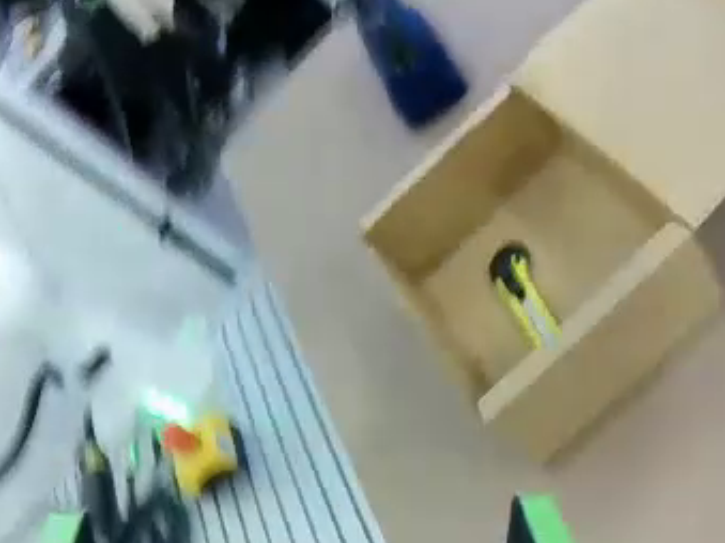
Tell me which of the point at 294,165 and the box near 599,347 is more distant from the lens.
The point at 294,165 is more distant.
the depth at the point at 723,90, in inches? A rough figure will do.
Maybe 19 in.
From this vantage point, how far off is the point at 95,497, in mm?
Its depth is about 1050 mm.
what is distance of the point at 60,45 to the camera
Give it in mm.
About 2793 mm from the camera.
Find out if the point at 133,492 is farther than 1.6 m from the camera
no
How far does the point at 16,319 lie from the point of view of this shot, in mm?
Approximately 825 mm.
